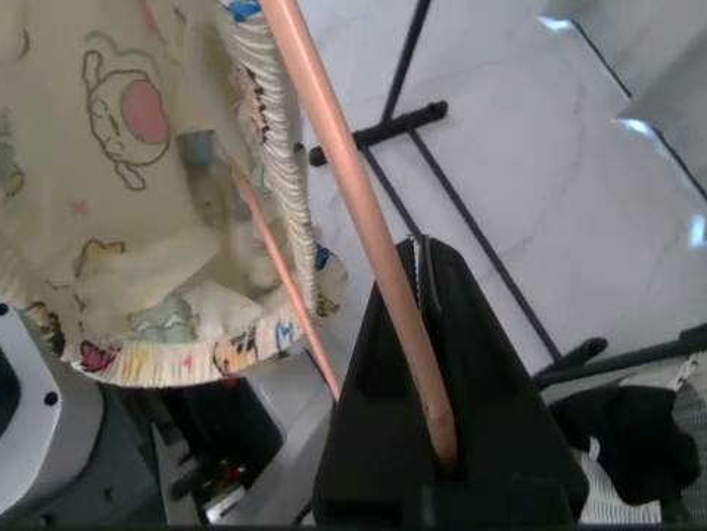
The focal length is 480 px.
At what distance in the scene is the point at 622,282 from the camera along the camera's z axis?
119.5cm

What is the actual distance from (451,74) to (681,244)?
795 mm

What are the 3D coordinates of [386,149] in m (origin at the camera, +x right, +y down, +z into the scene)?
(0.086, -0.295, 1.219)

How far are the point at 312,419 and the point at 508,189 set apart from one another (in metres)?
0.81

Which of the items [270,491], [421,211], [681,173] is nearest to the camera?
[270,491]

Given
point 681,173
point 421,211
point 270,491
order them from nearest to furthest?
point 270,491
point 421,211
point 681,173

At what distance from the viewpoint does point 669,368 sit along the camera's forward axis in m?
0.66

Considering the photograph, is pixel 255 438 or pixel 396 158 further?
pixel 396 158

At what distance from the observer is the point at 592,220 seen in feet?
4.09

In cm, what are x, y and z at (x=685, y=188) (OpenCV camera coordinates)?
(96.4, -22.5, 132.4)

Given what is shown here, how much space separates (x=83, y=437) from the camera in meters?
0.28

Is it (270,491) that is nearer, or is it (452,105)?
(270,491)

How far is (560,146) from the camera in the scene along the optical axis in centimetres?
131.1

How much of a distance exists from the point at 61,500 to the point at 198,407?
0.46 metres

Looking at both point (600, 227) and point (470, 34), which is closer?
point (600, 227)

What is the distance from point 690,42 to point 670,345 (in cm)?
89.7

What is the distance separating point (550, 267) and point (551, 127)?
431 mm

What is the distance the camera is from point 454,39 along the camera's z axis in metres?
1.38

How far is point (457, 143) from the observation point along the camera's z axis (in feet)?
4.14

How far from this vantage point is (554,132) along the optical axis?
1325mm

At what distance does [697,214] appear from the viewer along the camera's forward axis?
1300 mm

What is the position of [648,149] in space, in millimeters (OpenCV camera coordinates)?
(871, -341, 1354)

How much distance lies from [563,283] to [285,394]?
0.78 meters
